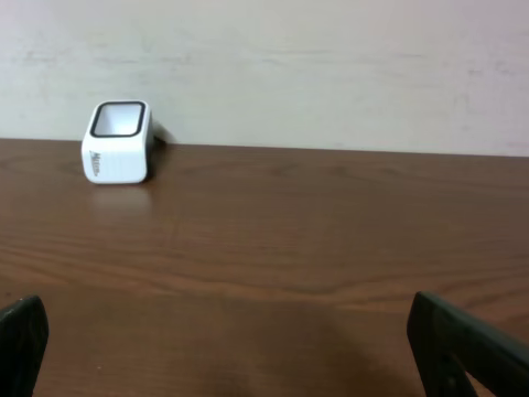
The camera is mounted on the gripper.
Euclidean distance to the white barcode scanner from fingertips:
17 inches
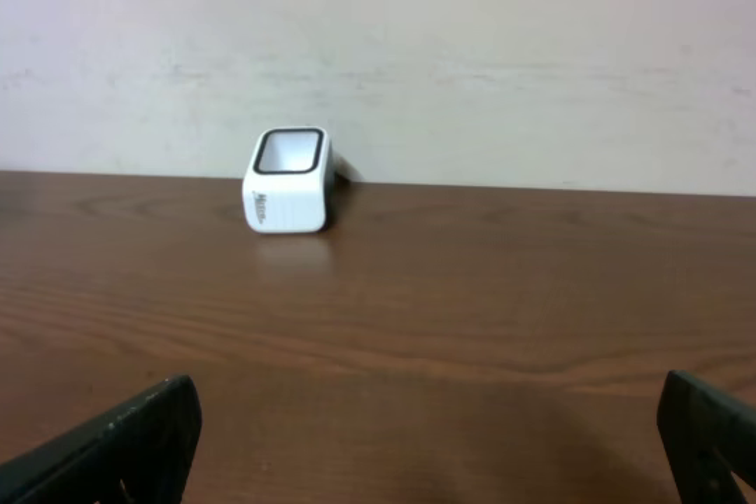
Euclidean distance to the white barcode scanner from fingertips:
17 inches
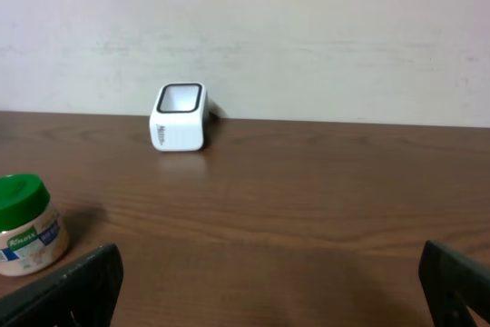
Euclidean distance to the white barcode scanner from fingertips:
17 inches
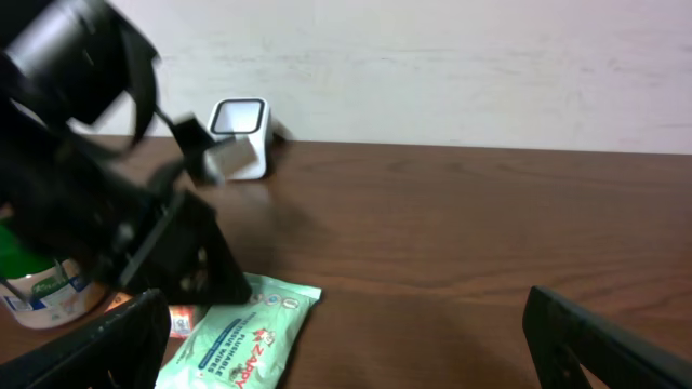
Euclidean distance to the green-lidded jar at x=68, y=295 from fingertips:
12 inches
